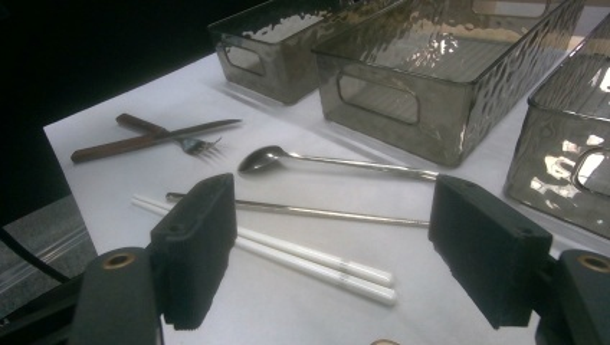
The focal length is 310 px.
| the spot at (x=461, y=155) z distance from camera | 24.6 cm |
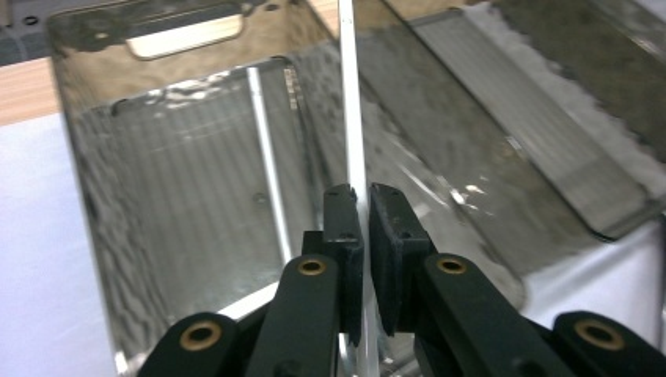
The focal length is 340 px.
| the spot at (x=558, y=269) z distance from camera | 23.1 cm |
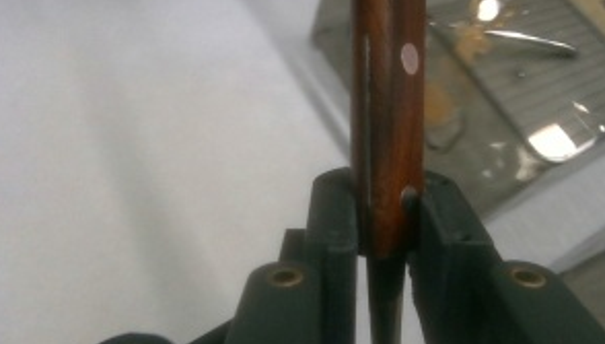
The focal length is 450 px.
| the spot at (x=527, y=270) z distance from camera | 6.6 cm |
